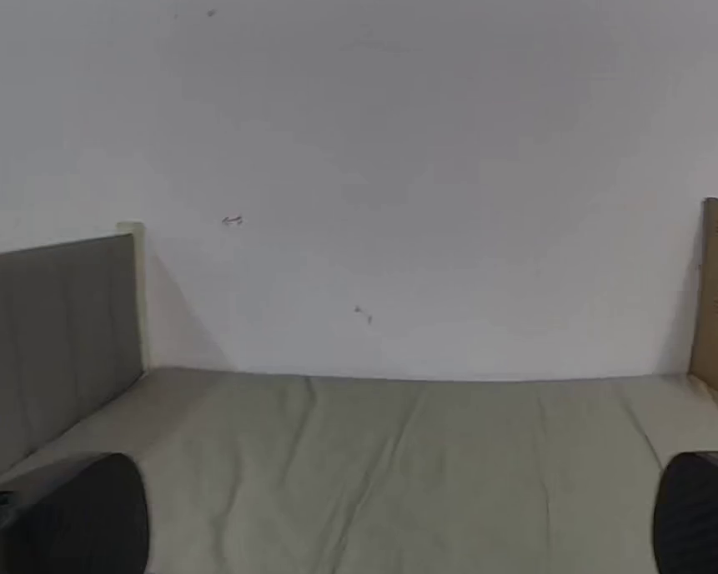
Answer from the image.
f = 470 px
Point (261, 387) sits 110.9 cm from the camera.
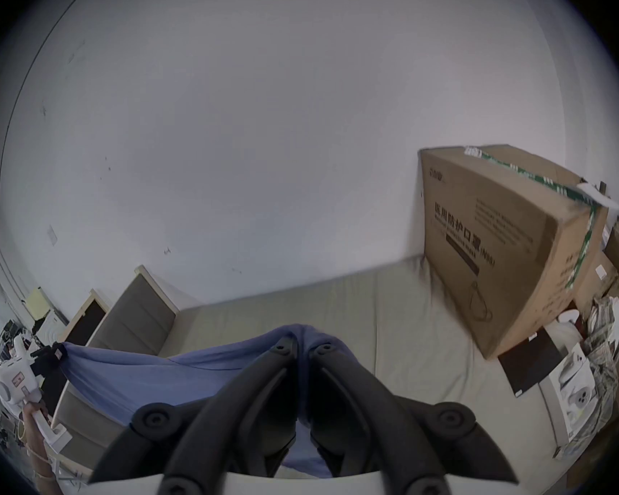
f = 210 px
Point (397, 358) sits 56.1 cm from the camera.
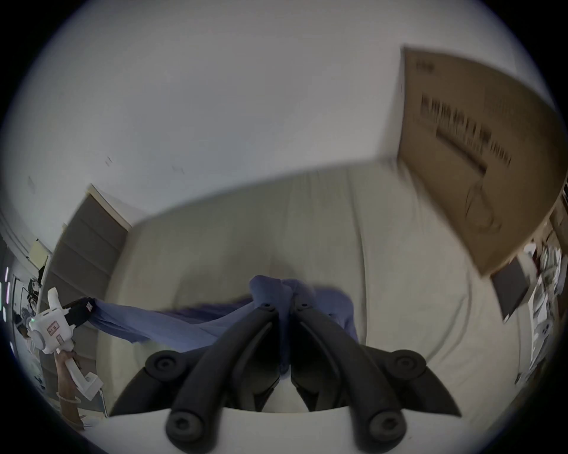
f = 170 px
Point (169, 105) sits 37.0 cm from the camera.
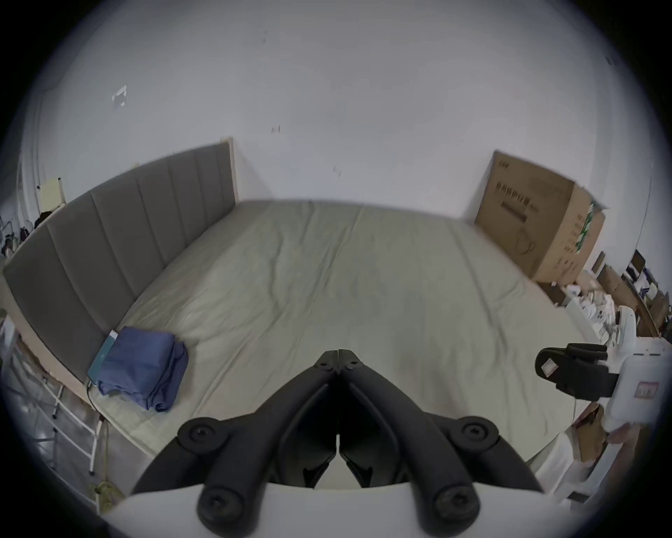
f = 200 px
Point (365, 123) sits 80.9 cm from the camera.
